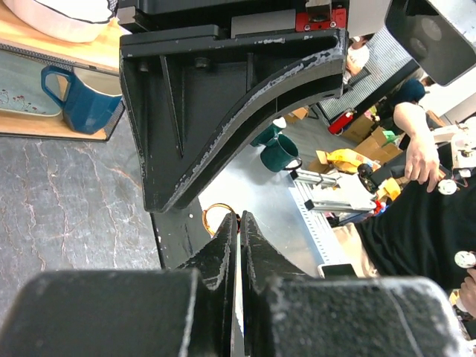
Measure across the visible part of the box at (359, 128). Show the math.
Actual size ≈ 41.1 cm
Opposite edges: (350, 140), (370, 117)
Size in the image = √((370 − 350)² + (140 − 117)²) = 30 px
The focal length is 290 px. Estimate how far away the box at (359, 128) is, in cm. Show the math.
Distance = focal length × actual size / size in the image = 290 × 41.1 / 30 = 397.3 cm
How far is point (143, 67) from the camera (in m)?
0.139
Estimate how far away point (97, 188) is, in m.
0.491
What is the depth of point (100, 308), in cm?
3.2
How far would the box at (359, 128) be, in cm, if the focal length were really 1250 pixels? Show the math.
Distance = focal length × actual size / size in the image = 1250 × 41.1 / 30 = 1712.5 cm
